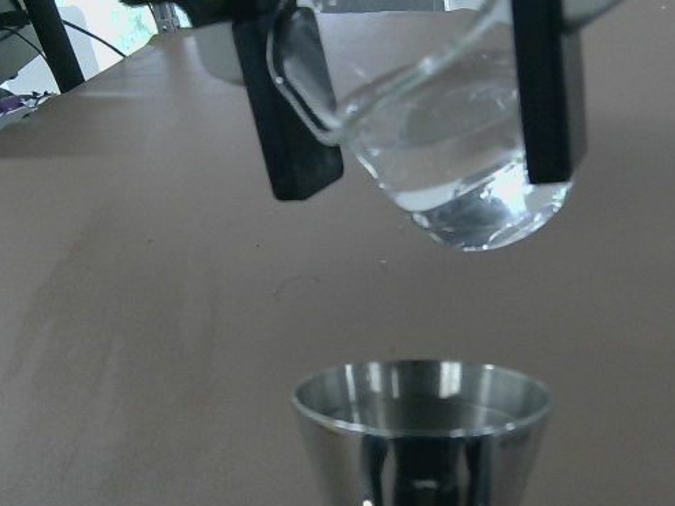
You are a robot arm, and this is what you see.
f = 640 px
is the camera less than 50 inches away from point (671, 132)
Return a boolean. True
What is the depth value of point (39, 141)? About 30.7 inches
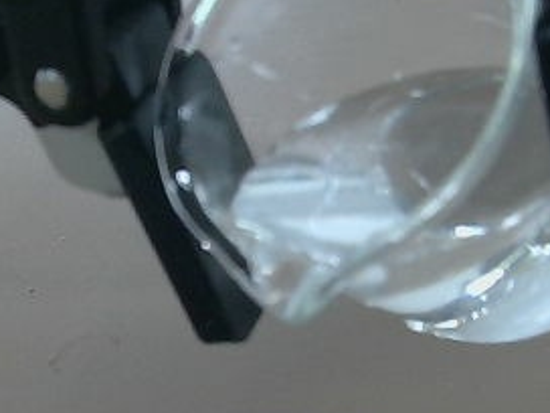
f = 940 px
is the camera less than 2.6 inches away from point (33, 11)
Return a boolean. False
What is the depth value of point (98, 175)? About 5.0 inches
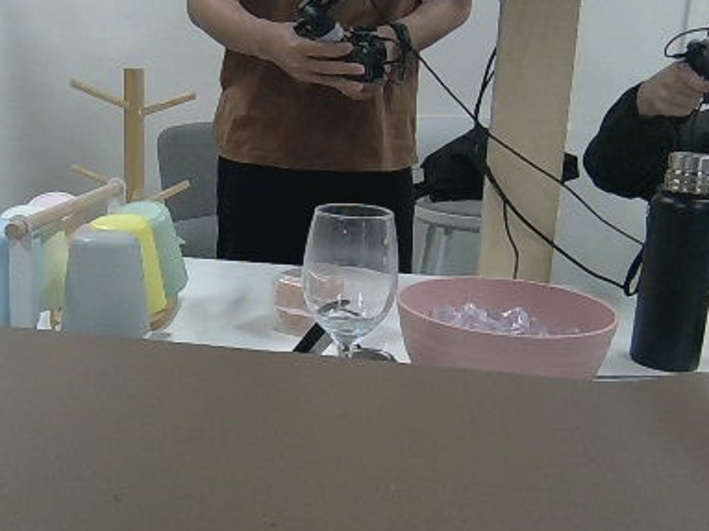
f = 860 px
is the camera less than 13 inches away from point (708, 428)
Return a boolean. False
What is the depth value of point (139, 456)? About 17.6 inches
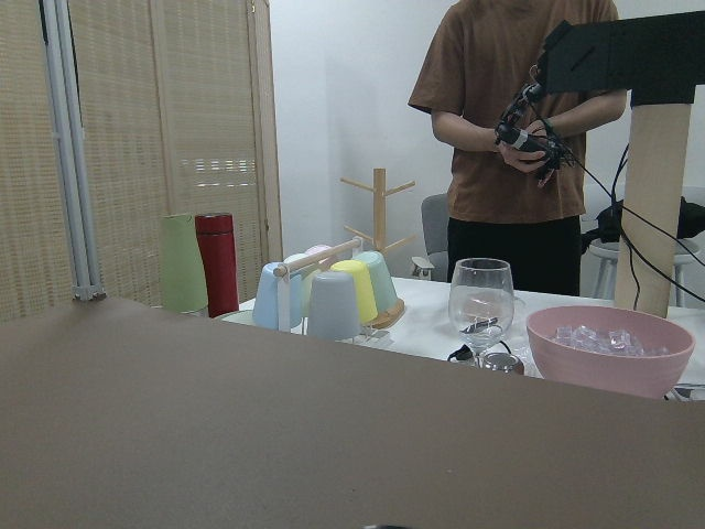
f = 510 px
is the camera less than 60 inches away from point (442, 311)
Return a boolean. True
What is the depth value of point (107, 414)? About 18.1 inches
